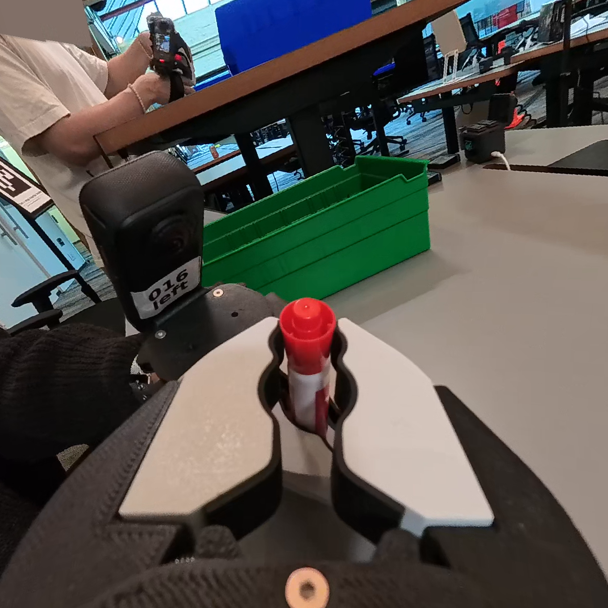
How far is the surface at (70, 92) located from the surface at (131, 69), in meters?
Around 0.246 m.
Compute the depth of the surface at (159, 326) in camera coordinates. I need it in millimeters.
Around 199 mm.
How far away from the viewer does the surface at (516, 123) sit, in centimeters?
Around 258.1 cm.
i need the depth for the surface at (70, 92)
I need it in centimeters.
Around 94.6 cm.
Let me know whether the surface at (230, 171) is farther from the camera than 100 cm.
Yes.
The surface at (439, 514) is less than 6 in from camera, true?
Yes.
